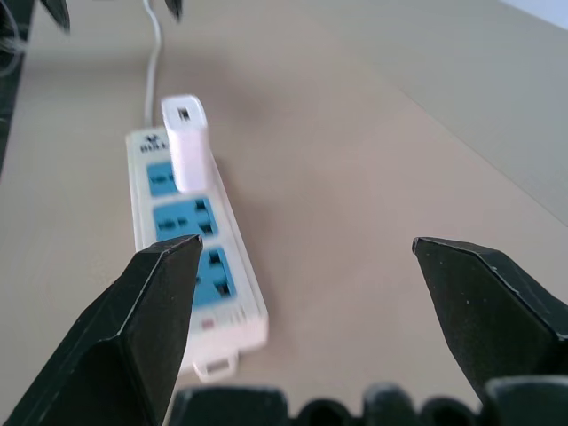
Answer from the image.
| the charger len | 0.058 metres |
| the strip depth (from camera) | 0.167 metres |
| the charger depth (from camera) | 0.195 metres |
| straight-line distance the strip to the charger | 0.099 metres |
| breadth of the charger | 0.021 metres |
